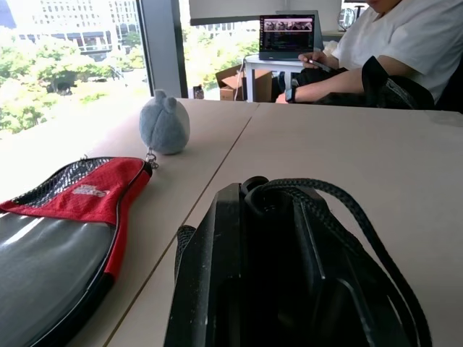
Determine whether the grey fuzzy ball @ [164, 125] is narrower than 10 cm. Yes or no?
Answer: Yes.
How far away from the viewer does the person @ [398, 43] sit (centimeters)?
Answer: 77.3 cm.
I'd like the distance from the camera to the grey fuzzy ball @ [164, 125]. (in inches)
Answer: 14.0 in.
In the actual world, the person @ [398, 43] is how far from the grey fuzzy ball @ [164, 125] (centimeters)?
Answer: 74.6 cm.
